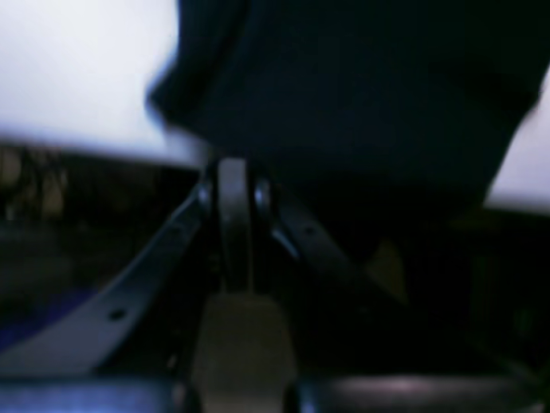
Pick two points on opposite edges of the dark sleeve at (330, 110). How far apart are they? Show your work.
Actual size ≈ 22.1 cm
Edge pixels: (154, 110), (530, 110)
Apparent size = 530 - 154 = 376 px
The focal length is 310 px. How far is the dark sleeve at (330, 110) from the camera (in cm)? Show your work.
Depth = focal length * actual size / apparent size = 310 * 22.1 / 376 = 18.2 cm
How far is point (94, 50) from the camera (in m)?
0.169
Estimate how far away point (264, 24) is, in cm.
17.7
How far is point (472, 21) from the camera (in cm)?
18.5
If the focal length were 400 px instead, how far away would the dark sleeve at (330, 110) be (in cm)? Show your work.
Depth = focal length * actual size / apparent size = 400 * 22.1 / 376 = 23.5 cm
